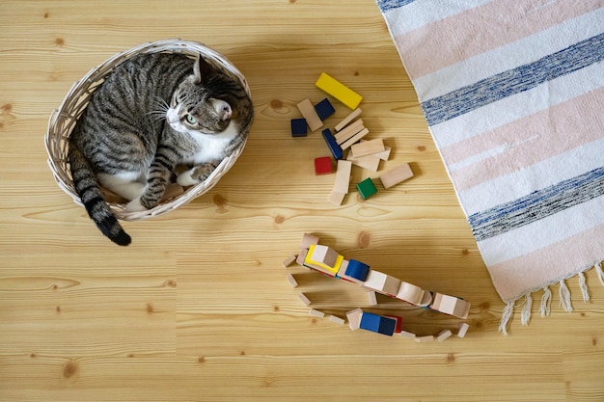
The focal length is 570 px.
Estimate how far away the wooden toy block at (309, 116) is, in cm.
148.6
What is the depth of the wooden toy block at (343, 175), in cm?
146.3
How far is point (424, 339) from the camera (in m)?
1.40
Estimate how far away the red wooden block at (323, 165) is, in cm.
146.1
